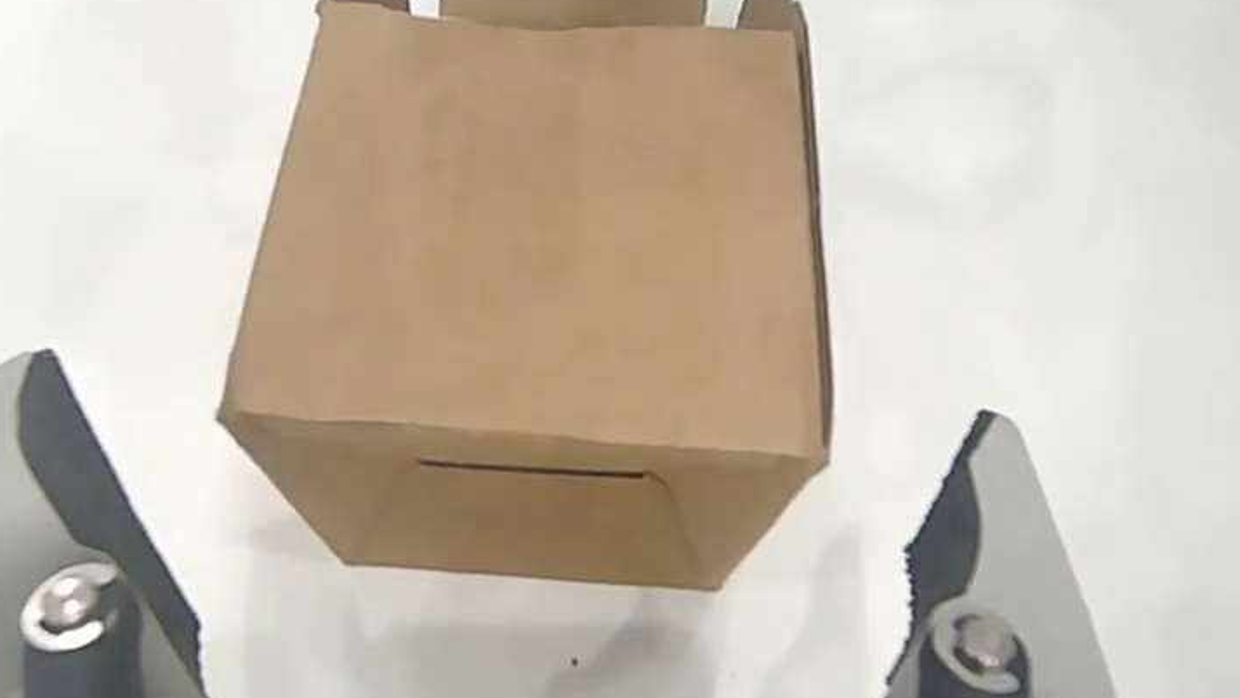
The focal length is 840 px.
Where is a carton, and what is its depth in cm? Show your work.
Location: (535, 249)
Edges: (256, 256), (823, 269)
Size in pixels = sqrt((823 - 256)**2 + (269 - 256)**2) = 567 px
Actual size ~ 7.9 cm
Distance = focal length * actual size / size in pixels = 840 * 7.9 / 567 = 11.7 cm
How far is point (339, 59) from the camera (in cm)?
13.6
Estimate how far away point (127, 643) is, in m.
0.074
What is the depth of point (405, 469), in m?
0.119
